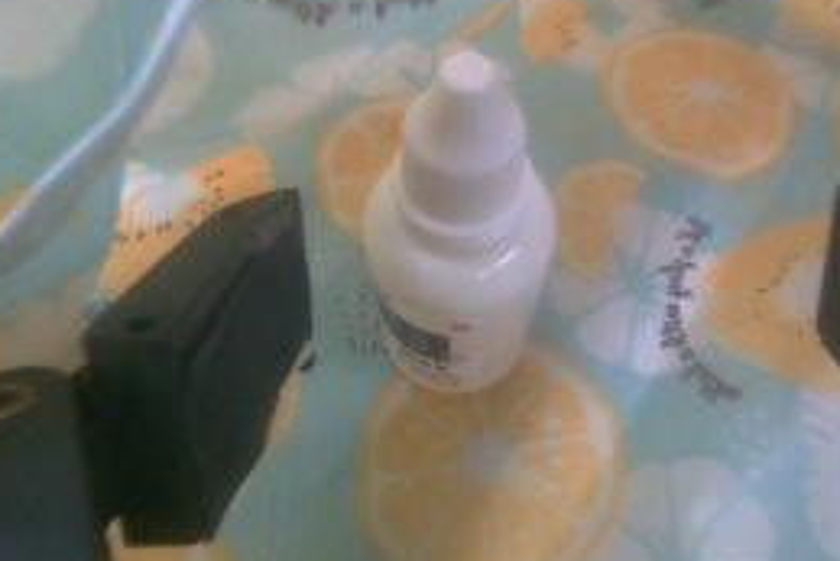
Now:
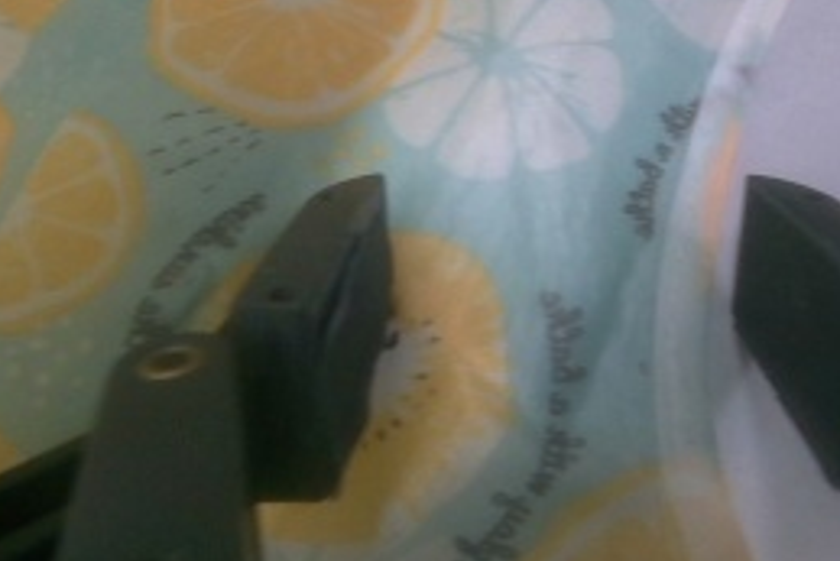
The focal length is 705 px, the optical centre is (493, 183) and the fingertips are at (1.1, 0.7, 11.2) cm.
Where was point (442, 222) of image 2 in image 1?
out of view
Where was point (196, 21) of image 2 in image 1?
[402, 473]
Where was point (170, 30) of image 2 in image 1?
[378, 480]
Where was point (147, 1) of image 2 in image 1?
[357, 435]
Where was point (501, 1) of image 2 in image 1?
[681, 502]
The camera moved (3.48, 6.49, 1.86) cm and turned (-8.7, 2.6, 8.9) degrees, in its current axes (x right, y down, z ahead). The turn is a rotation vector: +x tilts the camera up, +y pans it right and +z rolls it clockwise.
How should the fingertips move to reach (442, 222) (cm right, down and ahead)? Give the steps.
In image 1: out of view, so can't triangulate
Depth ≈ 10.4 cm
Right of the camera = (x - centre x) · depth / focal length = (442 - 493) · 10.4 / 705 = -0.8 cm
Down from the camera = (y - centre y) · depth / focal length = (222 - 183) · 10.4 / 705 = 0.6 cm
From the fingertips = (right, down, depth) - fingertips = (-0.8, 0.6, 10.4) - (1.1, 0.7, 11.2) = (-1.9, -0.1, -0.8) cm
Between the fingers? yes
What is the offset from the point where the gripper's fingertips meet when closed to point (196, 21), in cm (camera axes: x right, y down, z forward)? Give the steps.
In image 1: (402, 473)
Lens distortion: small
Without the rotation = (402, 473) rotated by (8.7, -2.6, -8.9) degrees = (411, 368)
Parallax in y = 368 - 21 = 347 px
Pixels from centre = 368 - 183 = 185 px
Depth = (focal length · move down - pixels from centre · move ahead) / parallax = (705 · 6.49 - 185 · 1.86) / 347 = (4575.45 - 344.1) / 347 = 4231.35 / 347 = 12.2 cm
Right of the camera = (x - centre x) · depth / focal length = (196 - 493) · 12.2 / 705 = -5.1 cm
Down from the camera = (y - centre y) · depth / focal length = (21 - 183) · 12.2 / 705 = -2.8 cm
From the fingertips = (right, down, depth) - fingertips = (-5.1, -2.8, 12.2) - (1.1, 0.7, 11.2) = (-6.2, -3.5, 1.0) cm
Between the fingers? no
